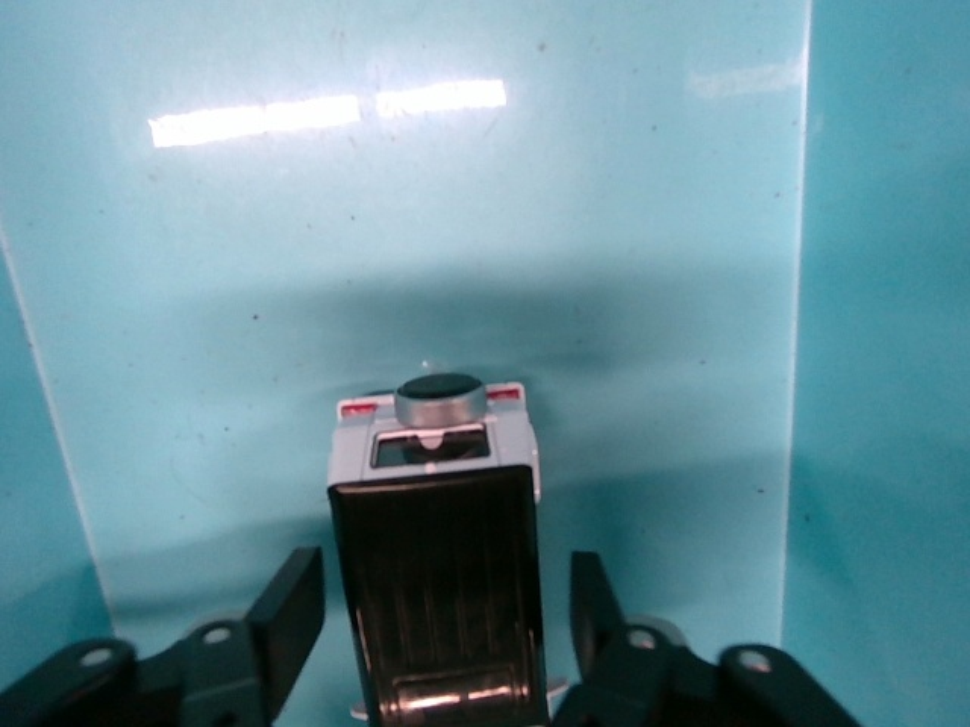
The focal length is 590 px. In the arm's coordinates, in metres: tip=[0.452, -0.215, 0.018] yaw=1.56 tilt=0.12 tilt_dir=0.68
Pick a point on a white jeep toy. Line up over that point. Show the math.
White jeep toy: at (438, 568)
Going straight down, the gripper lands at: (450, 579)
Offset right in the image ~ -0.002 m
Offset up in the image ~ 0.022 m
Image right, in the arm's axes = (cos(yaw), sin(yaw)) = (cos(1.56), sin(1.56)) = (0.011, 1.000)
Image up, in the arm's axes = (-sin(yaw), cos(yaw)) = (-1.000, 0.011)
Move = offset right * image right + offset up * image up = -0.002 * (0.011, 1.000) + 0.022 * (-1.000, 0.011) = (-0.022, -0.002) m
Target = tip + move = (0.452, -0.215) + (-0.022, -0.002) = (0.430, -0.217) m
Length of the move = sqrt((-0.022)**2 + (-0.002)**2) = 0.022 m
Lined up before moving (within 0.02 m)? 0.022 >= 0.02, so no
